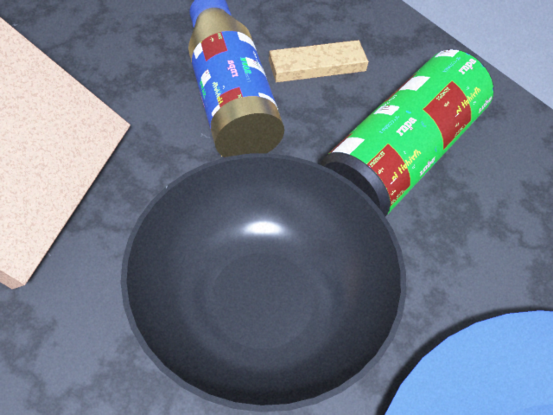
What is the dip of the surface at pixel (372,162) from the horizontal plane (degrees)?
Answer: 11°
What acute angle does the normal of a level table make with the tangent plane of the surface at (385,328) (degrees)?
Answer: 20°
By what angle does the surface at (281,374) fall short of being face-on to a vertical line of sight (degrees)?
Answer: 38°
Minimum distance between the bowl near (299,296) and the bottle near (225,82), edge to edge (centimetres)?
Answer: 3 centimeters
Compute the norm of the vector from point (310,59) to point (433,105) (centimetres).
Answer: 12 centimeters
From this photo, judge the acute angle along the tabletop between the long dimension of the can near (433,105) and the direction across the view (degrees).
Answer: 49°
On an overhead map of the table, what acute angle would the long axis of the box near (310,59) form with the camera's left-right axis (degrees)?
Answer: 13°
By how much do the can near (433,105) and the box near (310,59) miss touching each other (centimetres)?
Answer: 4 centimeters
